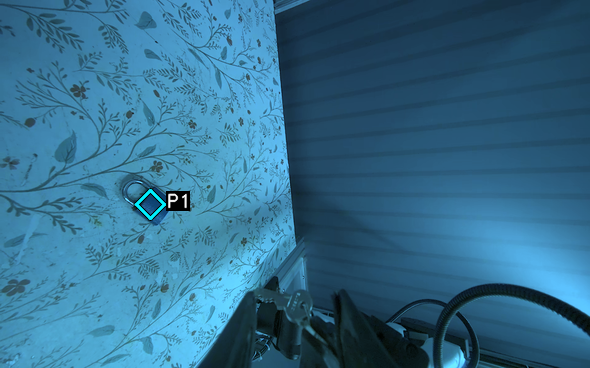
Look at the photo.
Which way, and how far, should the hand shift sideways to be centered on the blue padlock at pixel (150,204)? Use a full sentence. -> The side-to-side move that centers the gripper on the blue padlock at pixel (150,204) is 186 millimeters to the left.
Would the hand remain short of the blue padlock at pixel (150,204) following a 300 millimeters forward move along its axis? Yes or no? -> no
